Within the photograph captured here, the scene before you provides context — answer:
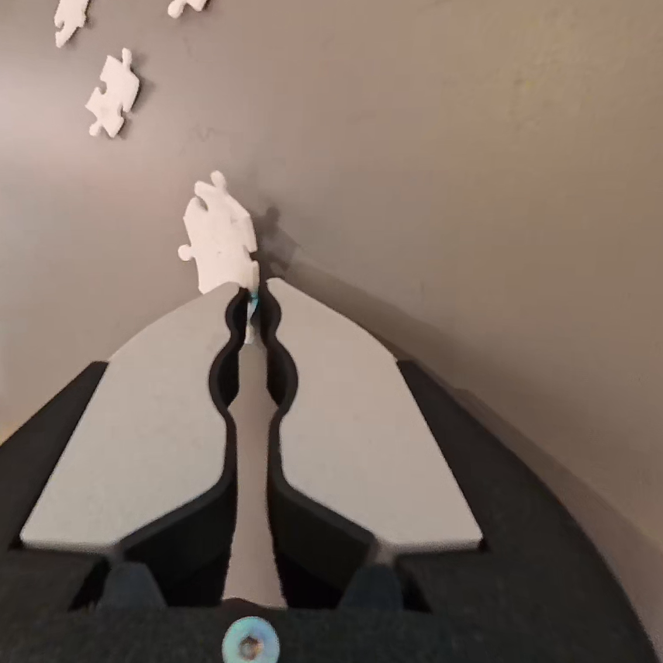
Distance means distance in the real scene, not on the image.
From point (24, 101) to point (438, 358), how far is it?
270 millimetres

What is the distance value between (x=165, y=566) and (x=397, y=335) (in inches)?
3.00

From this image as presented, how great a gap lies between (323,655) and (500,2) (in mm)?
121

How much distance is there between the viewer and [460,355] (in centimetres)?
11.4

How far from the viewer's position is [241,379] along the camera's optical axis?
15.4cm

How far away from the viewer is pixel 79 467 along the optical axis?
6.8cm

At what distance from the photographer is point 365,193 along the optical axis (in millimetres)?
124

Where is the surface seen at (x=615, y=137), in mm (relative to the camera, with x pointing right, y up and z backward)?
(50, 36, -95)

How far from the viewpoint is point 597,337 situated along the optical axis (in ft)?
0.324

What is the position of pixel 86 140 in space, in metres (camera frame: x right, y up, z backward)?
(-0.115, 0.090, -0.202)

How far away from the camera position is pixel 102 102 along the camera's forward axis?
0.189 meters

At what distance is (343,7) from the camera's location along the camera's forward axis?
4.86 inches

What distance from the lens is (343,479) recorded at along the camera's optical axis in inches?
2.87

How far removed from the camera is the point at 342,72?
125mm

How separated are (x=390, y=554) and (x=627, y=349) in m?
0.061

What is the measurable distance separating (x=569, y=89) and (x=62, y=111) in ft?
0.730

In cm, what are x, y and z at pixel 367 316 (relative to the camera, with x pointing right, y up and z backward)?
(0.8, 0.4, -12.6)
